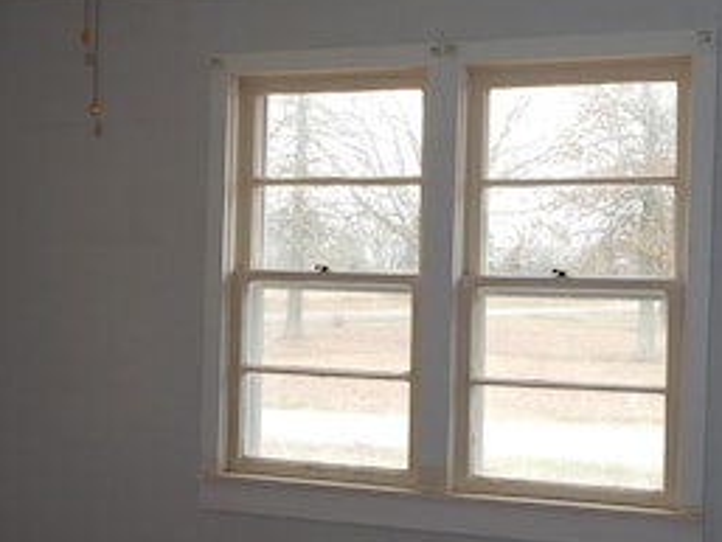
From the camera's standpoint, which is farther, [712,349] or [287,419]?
[287,419]

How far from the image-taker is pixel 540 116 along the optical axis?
3766mm

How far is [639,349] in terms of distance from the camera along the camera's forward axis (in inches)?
142

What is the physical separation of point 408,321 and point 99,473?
1.37 m

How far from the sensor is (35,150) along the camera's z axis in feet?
14.6

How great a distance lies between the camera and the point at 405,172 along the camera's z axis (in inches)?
154

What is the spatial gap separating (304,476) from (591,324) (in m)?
1.19

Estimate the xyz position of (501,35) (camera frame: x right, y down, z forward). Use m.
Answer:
(0.48, -0.80, 3.73)

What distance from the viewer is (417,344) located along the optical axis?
3.86 m

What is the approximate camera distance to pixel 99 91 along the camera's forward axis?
435 centimetres

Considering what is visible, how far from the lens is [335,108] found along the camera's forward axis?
4.07m

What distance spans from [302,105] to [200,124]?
0.38m

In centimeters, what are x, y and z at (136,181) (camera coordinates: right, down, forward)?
(-85, -34, 428)

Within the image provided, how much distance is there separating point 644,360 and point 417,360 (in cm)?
79

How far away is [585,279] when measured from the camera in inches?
144

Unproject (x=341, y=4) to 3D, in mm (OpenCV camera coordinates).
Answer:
(-64, -955, 3971)

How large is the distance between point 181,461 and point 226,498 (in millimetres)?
229

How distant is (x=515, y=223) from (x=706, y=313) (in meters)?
0.73

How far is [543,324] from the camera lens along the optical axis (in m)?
3.74
